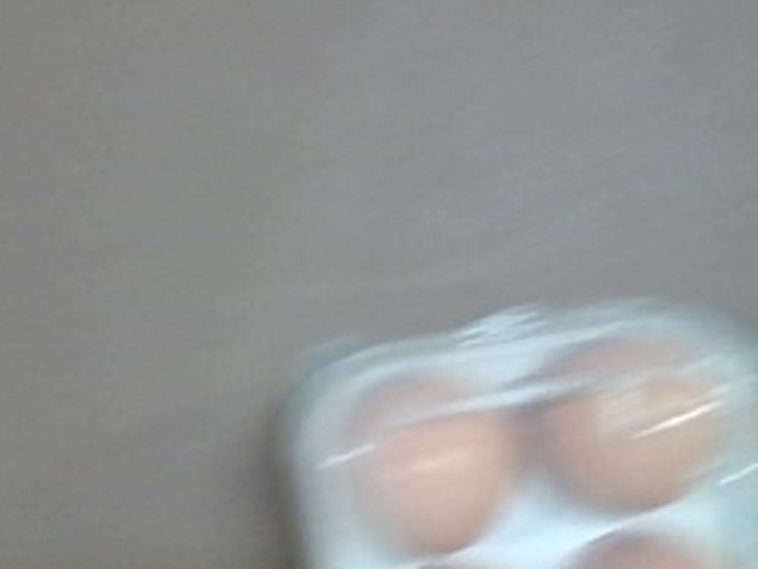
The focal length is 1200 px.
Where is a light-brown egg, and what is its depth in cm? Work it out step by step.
Position in the image: (632, 437)
Endpoints: (543, 444), (721, 405)
Span in the image = sqrt((721 - 543)^2 + (444 - 405)^2) = 182 px
Actual span: about 3.8 cm
Depth = focal length * actual span / span in the image = 1200 * 3.8 / 182 = 25.1 cm
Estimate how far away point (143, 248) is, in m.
0.31
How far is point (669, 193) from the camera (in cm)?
31.1
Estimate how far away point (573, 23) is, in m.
0.32
